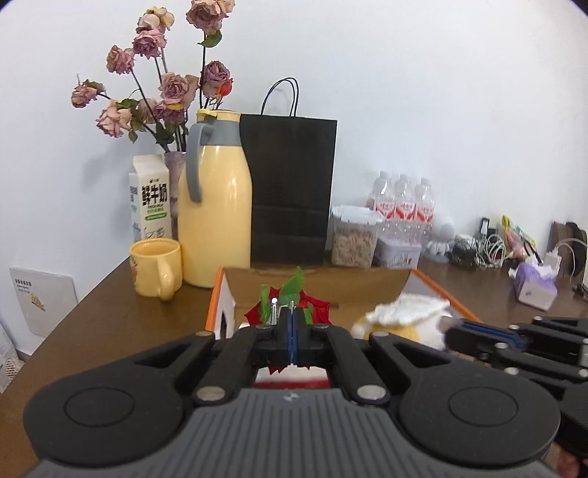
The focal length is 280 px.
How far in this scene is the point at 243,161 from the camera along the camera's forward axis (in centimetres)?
46.8

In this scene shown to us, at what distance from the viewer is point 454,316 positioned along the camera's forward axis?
328 mm

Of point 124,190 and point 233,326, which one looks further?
point 124,190

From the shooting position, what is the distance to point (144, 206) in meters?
0.496

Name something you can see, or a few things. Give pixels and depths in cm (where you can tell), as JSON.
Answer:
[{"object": "milk carton", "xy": [149, 199], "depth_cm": 50.0}, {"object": "yellow mug", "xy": [156, 267], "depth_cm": 40.4}, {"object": "tissue pack", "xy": [535, 287]}, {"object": "black paper bag", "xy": [290, 191], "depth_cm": 58.9}, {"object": "open orange cardboard box", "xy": [217, 294], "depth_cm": 32.8}, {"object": "red cloth flower", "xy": [316, 305]}]

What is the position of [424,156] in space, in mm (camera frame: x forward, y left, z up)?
(690, -378, 255)

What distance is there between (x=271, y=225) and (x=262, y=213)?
0.033 meters

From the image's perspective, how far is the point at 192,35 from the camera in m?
0.537

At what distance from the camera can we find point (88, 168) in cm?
62.5

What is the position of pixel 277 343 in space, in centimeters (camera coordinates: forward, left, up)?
(9.8, 0.6, -3.6)

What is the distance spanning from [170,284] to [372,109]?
0.634 metres

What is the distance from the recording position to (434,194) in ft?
2.384

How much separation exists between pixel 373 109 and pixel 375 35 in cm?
23.4

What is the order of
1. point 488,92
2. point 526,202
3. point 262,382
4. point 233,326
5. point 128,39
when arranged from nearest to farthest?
point 262,382
point 233,326
point 128,39
point 488,92
point 526,202

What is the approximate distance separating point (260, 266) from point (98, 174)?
0.555 metres

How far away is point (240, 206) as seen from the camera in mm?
469

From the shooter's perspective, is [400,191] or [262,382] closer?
[262,382]

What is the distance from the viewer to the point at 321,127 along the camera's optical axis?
541mm
